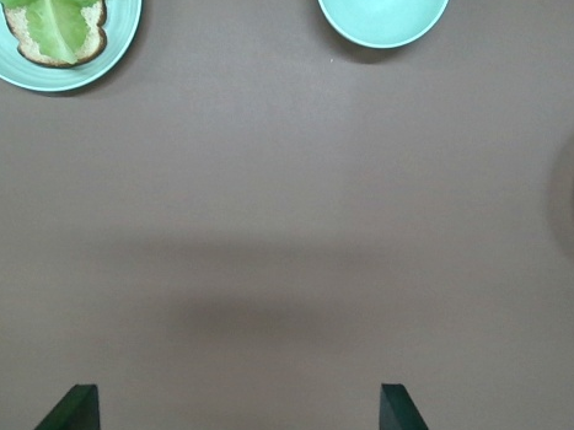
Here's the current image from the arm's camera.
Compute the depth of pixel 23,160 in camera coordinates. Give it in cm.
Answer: 52.1 cm
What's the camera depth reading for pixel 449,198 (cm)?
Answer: 55.0 cm
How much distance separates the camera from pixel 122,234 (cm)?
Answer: 53.8 cm
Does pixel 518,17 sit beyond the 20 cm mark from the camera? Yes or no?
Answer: yes
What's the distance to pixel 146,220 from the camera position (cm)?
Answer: 53.6 cm
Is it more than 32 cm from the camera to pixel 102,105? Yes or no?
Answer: yes
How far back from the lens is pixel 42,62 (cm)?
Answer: 48.7 cm
